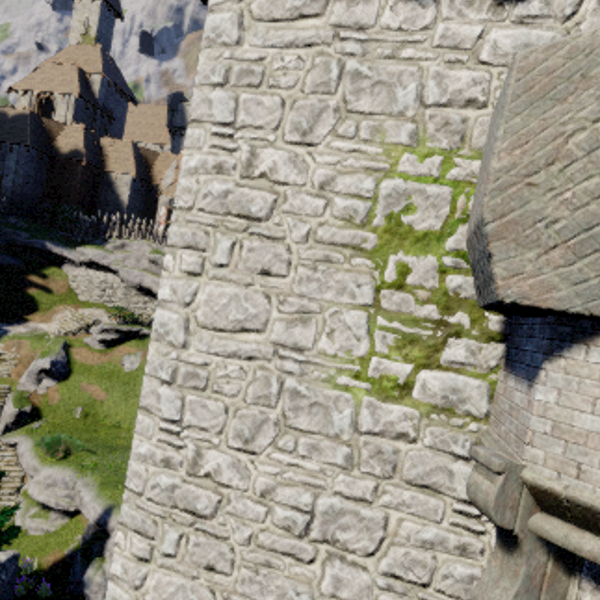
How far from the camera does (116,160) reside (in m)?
50.0

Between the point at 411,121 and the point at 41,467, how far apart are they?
72.7ft

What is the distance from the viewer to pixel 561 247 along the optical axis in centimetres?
447

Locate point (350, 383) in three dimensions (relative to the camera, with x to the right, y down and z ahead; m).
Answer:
(0.53, 0.96, 6.75)

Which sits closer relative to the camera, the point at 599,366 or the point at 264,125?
the point at 599,366

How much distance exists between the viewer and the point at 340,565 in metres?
6.65

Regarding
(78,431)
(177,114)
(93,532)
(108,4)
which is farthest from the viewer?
(177,114)

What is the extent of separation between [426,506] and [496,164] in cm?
378

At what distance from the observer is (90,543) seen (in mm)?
18275

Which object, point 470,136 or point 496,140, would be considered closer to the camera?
point 496,140

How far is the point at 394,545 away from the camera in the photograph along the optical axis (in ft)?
21.5

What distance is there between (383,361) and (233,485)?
231 cm

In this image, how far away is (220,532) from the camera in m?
6.92

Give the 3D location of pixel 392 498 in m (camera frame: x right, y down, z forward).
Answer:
(1.00, 2.23, 6.59)

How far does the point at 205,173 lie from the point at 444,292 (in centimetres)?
311

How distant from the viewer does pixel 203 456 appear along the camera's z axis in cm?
700

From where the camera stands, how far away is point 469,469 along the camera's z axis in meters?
6.48

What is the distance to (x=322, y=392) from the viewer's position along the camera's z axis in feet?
22.3

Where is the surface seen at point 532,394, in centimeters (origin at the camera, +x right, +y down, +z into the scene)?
(184, 78, 497)

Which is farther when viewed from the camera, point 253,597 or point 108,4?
point 108,4

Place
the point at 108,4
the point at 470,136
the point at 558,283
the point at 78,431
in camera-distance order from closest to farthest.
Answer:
the point at 558,283, the point at 470,136, the point at 78,431, the point at 108,4

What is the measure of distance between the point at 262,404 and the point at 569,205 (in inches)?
152

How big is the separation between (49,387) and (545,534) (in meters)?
30.1
